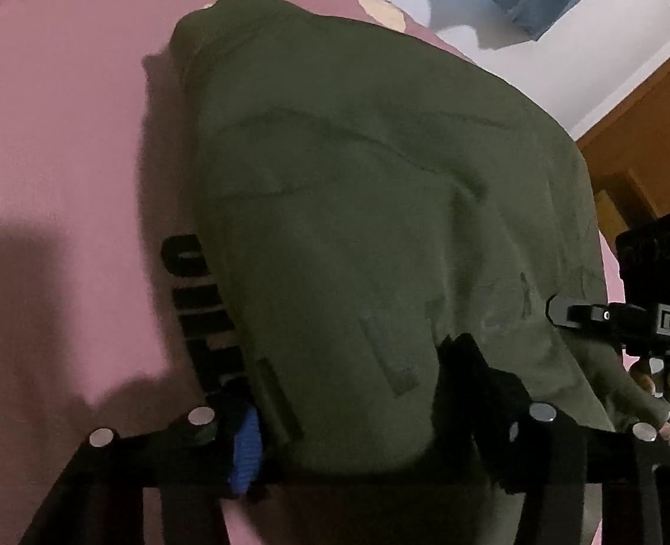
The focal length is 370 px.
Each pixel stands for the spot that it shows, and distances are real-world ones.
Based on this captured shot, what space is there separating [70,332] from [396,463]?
0.11 meters

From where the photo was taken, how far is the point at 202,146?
0.405 ft

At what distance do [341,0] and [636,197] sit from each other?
1.79 meters

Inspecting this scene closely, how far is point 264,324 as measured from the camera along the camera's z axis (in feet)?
0.32

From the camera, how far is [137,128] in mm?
150

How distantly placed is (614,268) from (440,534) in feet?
2.02

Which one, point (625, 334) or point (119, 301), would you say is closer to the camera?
point (119, 301)

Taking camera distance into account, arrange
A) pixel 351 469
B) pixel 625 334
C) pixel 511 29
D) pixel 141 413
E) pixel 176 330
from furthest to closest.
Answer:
pixel 511 29 > pixel 625 334 > pixel 176 330 > pixel 141 413 > pixel 351 469

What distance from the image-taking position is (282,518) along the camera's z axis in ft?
0.34

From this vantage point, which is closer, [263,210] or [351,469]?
[351,469]

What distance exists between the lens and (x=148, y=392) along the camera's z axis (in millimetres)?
108

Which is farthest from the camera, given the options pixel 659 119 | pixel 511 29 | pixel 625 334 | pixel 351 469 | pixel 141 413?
pixel 659 119

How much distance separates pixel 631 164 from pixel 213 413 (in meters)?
2.08

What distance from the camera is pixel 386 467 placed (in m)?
0.08

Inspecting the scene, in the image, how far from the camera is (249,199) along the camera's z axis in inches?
4.39

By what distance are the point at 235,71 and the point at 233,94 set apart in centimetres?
1.4

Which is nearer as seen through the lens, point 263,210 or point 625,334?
point 263,210

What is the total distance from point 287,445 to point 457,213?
107mm

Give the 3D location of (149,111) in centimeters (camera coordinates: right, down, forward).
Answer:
(-9.8, -8.0, 15.7)

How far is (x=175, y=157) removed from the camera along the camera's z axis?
155 mm

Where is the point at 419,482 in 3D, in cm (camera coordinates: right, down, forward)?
(2.0, 5.3, 7.9)

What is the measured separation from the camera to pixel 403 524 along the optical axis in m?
0.08

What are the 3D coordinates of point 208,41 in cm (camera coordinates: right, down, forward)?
(-6.4, -11.0, 14.3)
